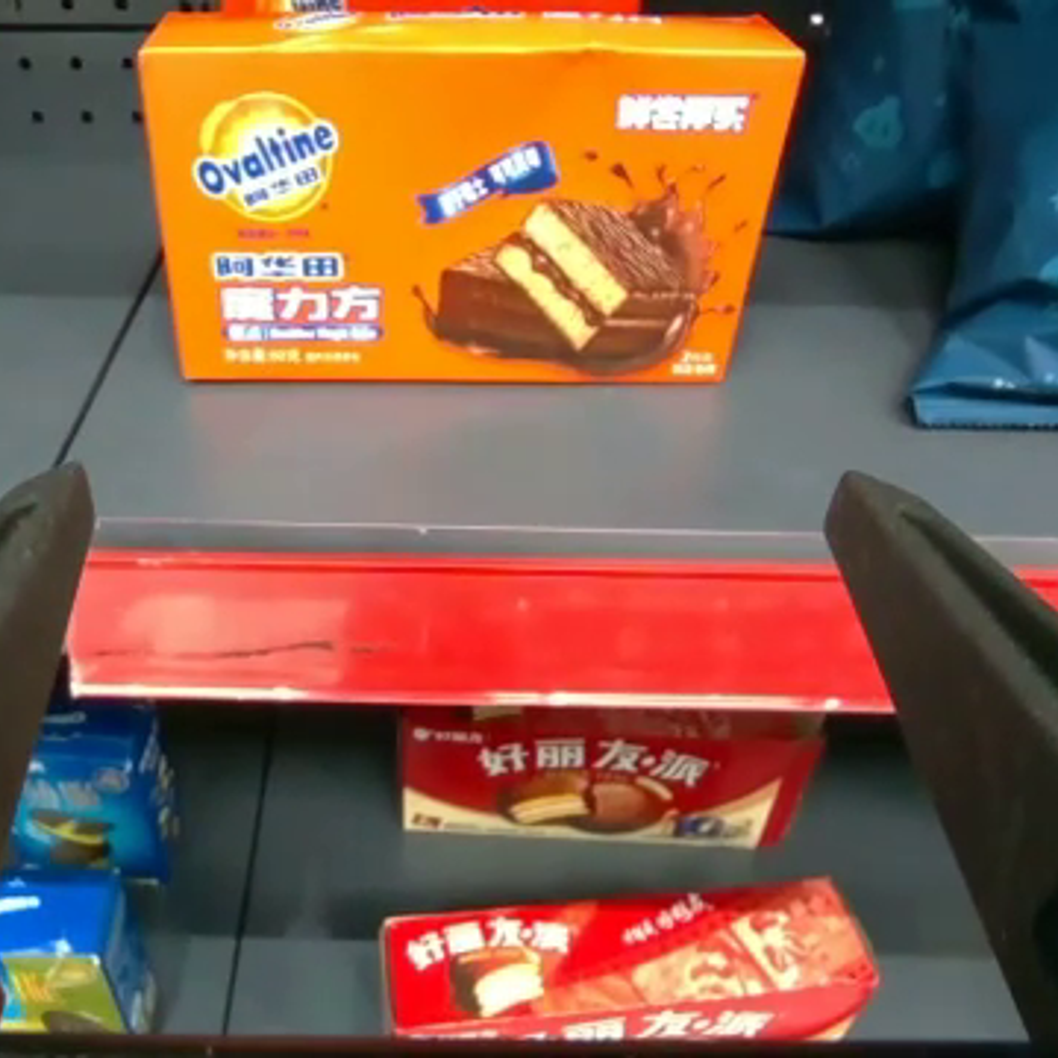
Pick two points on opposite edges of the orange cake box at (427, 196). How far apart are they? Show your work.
Actual span ≈ 18.1 cm
Endpoints: (157, 196), (768, 196)
Span in the image = 768 - 157 = 611 px
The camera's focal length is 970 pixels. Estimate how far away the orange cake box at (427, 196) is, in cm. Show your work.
Distance from the camera = focal length · actual span / span in the image = 970 · 18.1 / 611 = 28.7 cm
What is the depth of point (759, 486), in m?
0.28
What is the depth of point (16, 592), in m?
0.10
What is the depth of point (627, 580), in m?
0.25
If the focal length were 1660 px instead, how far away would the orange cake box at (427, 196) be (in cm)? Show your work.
Distance from the camera = focal length · actual span / span in the image = 1660 · 18.1 / 611 = 49.2 cm
